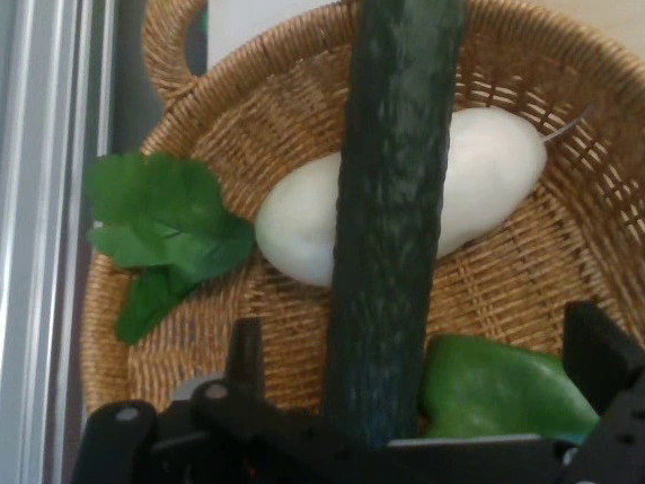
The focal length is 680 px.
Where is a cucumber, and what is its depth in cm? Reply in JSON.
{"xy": [405, 51], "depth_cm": 23.5}
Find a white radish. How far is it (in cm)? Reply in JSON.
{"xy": [498, 155], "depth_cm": 27.3}
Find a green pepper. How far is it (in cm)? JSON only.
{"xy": [485, 387], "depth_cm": 24.7}
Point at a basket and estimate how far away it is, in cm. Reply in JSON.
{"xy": [263, 115], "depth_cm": 33.8}
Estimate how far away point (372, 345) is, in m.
0.23
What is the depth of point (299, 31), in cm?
30.2
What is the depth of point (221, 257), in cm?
32.5
